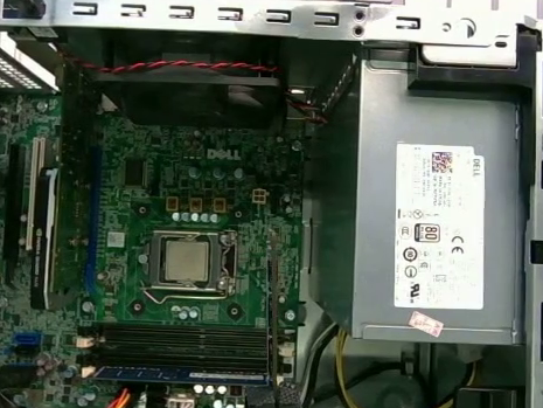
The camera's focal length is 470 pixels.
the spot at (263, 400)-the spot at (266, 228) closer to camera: The spot at (263, 400).
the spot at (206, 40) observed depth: 8.6 inches.
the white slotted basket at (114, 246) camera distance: White slotted basket not found.
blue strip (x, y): (182, 372)
